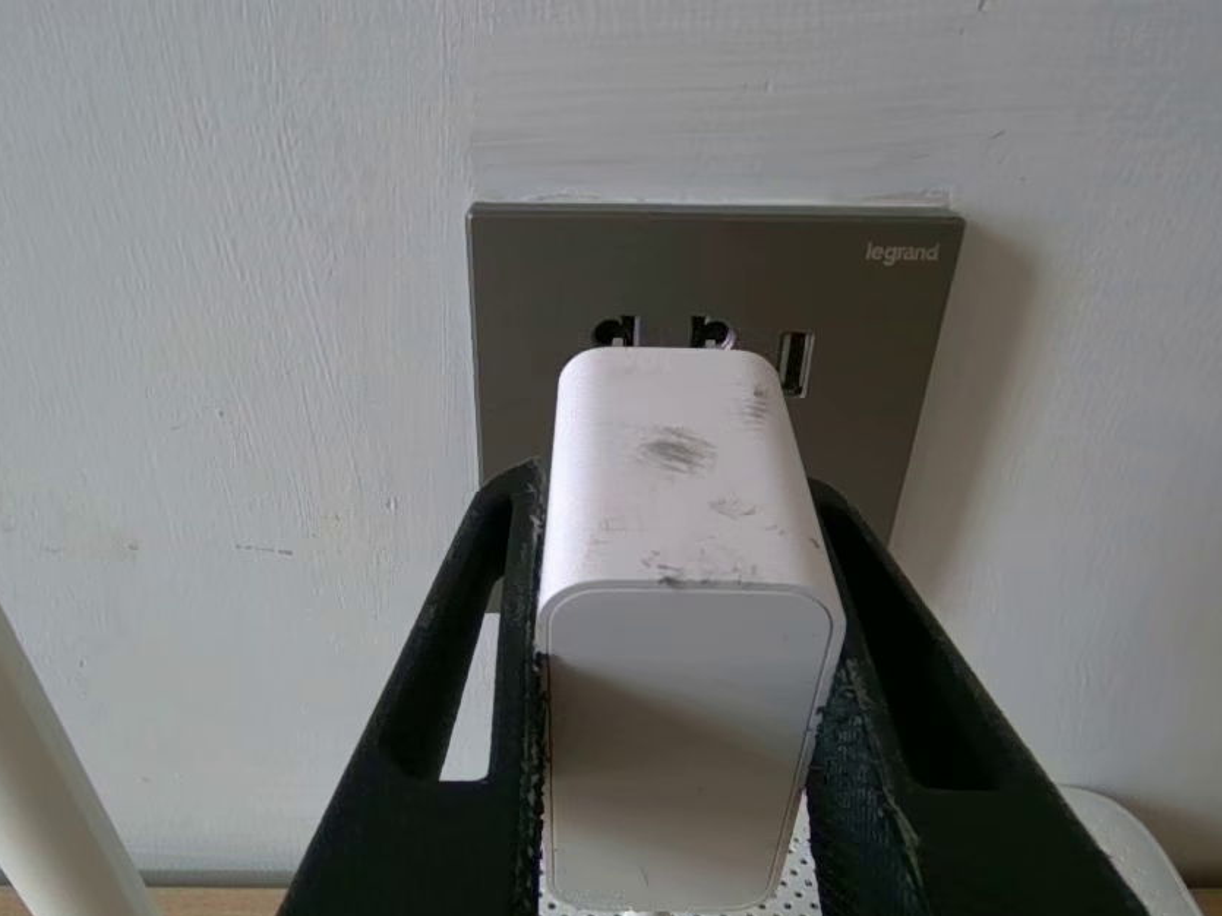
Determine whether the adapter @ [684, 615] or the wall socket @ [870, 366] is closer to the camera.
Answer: Of the adapter @ [684, 615] and the wall socket @ [870, 366], the lower depth value goes to the adapter.
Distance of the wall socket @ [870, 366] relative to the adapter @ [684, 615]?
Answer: A string stretched from the adapter @ [684, 615] to the wall socket @ [870, 366] would measure 10.4 centimetres.
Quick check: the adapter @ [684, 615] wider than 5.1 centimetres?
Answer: no
